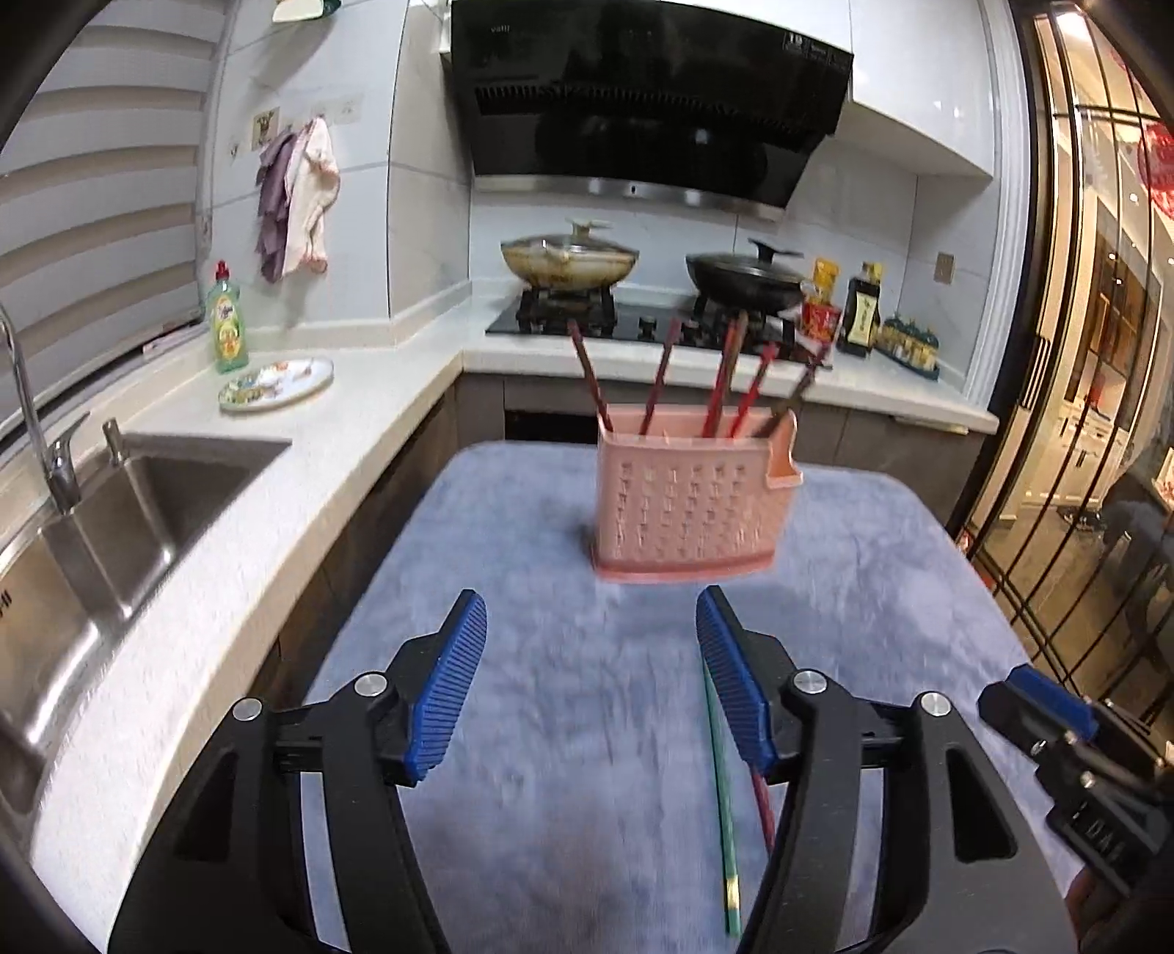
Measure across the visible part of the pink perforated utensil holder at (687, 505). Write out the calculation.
Real size ≈ 16.0 cm
Opposite edges: (695, 579), (700, 407)
Apparent size = √((700 − 695)² + (579 − 407)²) = 172 px
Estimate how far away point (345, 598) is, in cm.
42.6
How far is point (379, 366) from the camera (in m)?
0.68
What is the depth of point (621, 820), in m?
0.22
